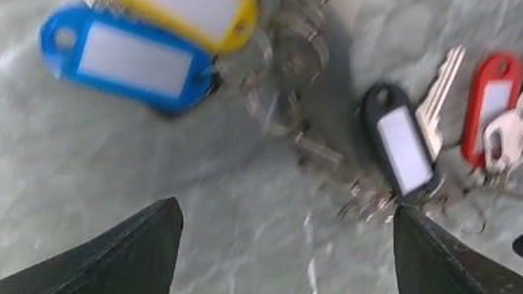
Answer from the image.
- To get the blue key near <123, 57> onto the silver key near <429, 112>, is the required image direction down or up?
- Down
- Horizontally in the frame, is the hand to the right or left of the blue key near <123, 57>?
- Right
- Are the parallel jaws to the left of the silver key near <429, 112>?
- Yep
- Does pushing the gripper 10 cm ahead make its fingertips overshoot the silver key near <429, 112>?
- Yep
